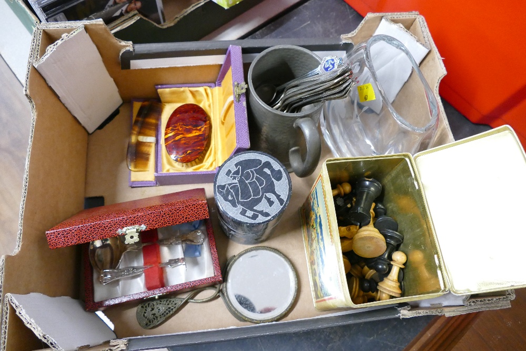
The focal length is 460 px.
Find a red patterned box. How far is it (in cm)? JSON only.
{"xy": [151, 253], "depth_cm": 51.7}
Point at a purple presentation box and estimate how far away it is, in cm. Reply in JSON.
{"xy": [239, 124], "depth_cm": 47.8}
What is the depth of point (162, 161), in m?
0.552
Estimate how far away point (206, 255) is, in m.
0.522
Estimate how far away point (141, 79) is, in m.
0.552
